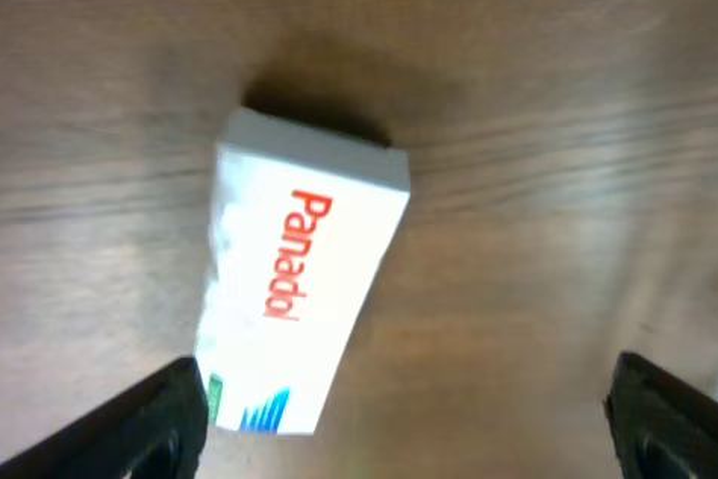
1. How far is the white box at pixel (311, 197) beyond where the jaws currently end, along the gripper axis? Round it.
5 centimetres
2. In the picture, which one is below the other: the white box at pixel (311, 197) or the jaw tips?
the jaw tips
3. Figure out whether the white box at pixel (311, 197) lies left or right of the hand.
left
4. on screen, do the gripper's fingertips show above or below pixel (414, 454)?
above
